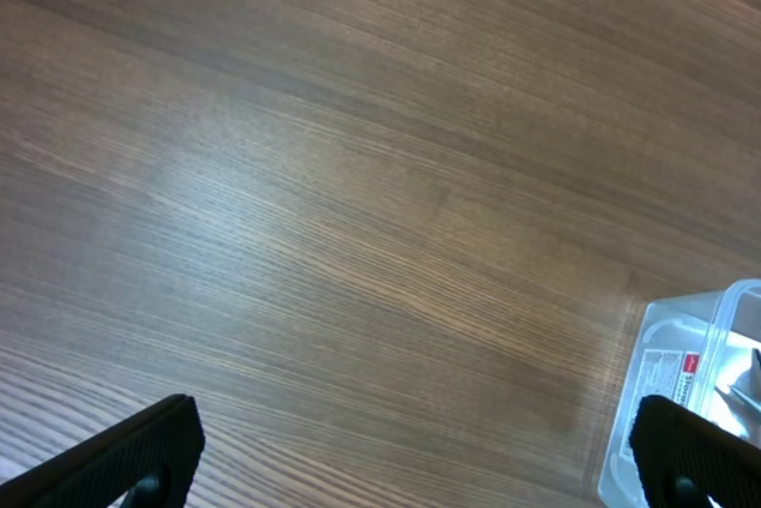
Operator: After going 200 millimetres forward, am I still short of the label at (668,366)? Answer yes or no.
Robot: No
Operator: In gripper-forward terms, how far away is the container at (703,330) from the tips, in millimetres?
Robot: About 163 millimetres
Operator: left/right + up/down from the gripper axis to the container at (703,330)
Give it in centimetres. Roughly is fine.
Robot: 18 centimetres to the right, 9 centimetres down
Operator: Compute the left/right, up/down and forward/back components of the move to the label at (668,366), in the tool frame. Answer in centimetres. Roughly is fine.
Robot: 17 centimetres to the right, 13 centimetres down, 17 centimetres forward
